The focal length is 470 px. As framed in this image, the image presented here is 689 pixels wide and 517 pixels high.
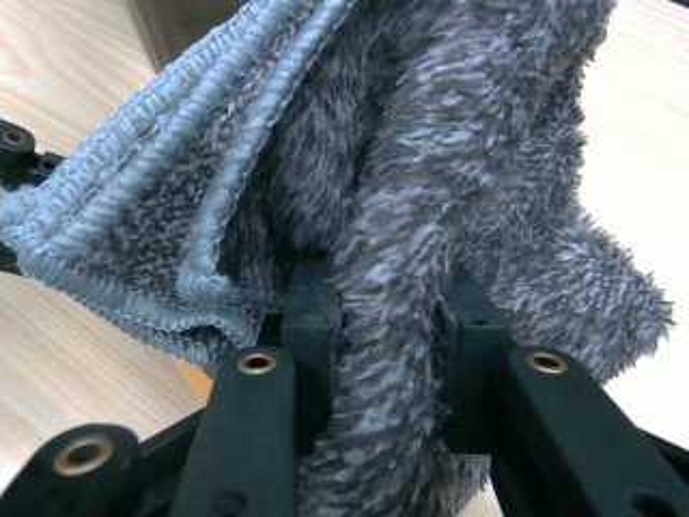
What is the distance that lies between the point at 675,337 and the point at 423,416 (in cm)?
21.7

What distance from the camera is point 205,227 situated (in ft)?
0.283

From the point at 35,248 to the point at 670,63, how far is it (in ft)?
1.352

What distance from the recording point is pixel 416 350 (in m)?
0.080

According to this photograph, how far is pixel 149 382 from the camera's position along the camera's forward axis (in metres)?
0.198

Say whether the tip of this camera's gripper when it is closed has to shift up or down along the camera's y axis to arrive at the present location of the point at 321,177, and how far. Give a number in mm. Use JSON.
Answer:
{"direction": "up", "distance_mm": 23}

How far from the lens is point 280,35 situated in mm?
87

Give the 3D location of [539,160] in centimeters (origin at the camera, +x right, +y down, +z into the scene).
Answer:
(5.0, -2.5, 12.2)

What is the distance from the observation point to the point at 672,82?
0.329 m

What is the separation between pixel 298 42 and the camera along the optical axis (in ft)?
0.281

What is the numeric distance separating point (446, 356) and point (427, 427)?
12 mm

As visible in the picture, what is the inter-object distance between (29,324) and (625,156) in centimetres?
33.8

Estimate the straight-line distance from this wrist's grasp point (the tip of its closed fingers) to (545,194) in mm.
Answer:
54

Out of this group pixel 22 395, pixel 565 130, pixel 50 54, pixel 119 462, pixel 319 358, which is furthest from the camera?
pixel 50 54

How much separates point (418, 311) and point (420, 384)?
0.012 metres

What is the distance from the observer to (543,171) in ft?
0.403

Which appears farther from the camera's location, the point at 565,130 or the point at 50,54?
the point at 50,54

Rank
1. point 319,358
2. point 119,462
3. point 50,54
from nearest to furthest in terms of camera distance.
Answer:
point 119,462 < point 319,358 < point 50,54

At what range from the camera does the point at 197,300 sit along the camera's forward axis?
3.51 inches

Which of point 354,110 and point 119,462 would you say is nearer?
point 119,462

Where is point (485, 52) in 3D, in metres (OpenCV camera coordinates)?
(0.027, -0.040, 0.090)

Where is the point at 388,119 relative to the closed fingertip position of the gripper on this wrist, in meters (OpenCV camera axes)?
(0.002, -0.034, -0.019)

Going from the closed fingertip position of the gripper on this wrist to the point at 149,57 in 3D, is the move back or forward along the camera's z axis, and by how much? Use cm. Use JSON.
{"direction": "forward", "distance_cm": 14.9}

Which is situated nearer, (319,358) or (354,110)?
(319,358)

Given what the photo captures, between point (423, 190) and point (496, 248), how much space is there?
1.46 inches

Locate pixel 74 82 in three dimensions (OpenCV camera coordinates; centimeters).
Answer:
(-16.2, -10.5, 27.5)

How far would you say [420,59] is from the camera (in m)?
0.093
